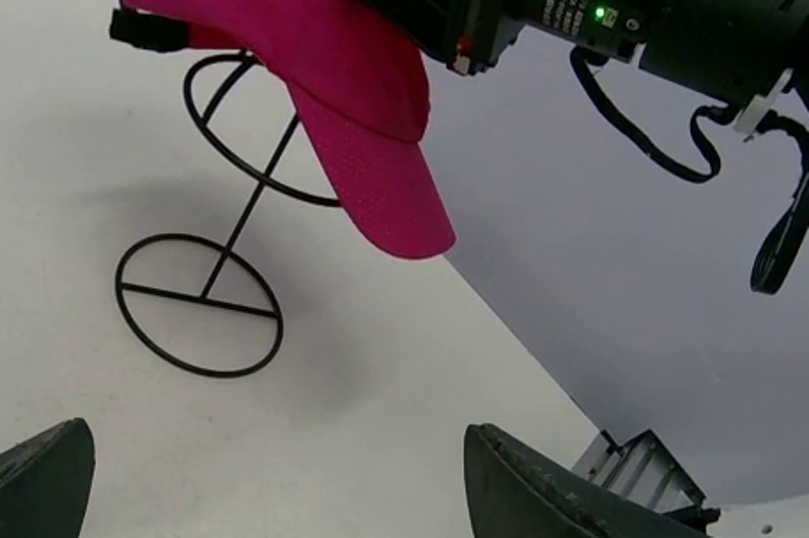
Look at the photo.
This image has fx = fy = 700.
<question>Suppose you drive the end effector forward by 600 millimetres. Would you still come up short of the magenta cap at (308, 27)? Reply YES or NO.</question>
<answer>NO</answer>
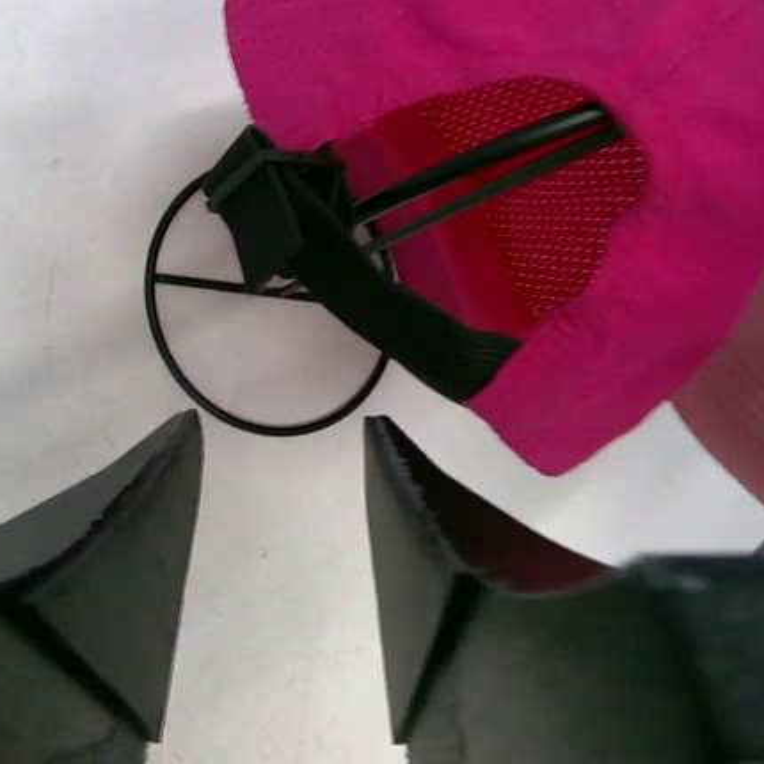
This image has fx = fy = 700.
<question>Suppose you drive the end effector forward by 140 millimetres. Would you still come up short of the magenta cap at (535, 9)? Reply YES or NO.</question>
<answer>NO</answer>
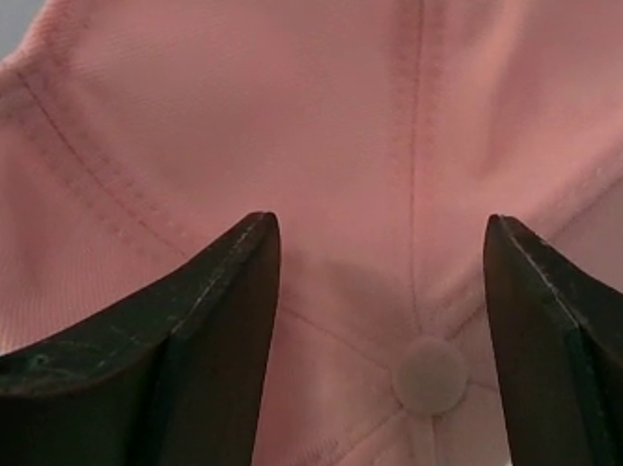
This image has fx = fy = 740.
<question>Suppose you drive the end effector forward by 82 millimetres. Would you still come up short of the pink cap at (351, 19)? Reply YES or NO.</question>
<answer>NO</answer>
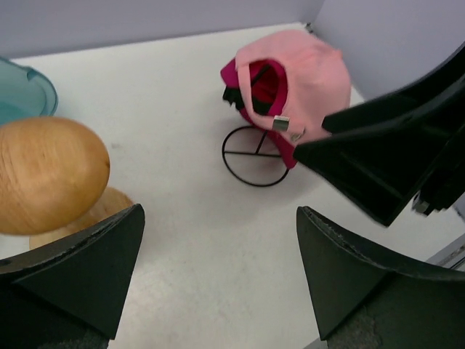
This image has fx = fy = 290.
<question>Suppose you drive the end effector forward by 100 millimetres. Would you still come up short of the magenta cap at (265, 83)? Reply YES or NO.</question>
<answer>YES</answer>
